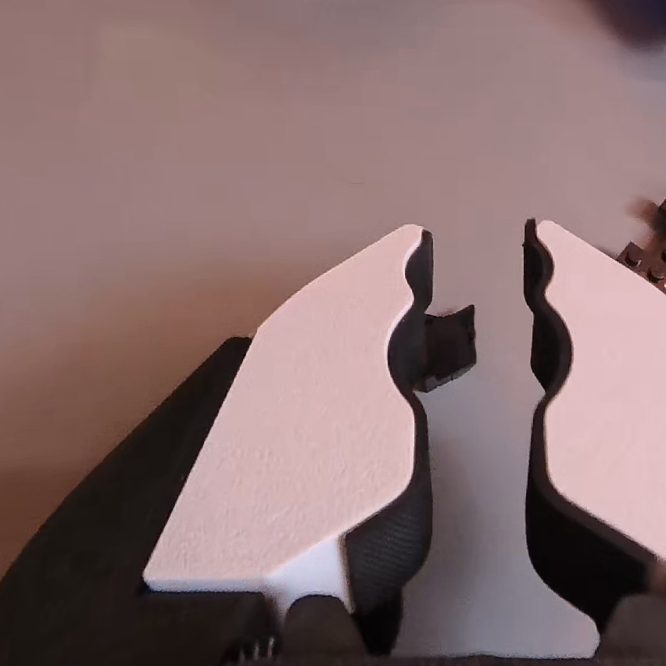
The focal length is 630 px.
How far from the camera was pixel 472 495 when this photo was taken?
0.556 ft

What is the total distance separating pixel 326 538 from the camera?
7.1 centimetres

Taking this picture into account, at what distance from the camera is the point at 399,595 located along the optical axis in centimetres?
16.6

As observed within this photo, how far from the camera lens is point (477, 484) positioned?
0.170 meters
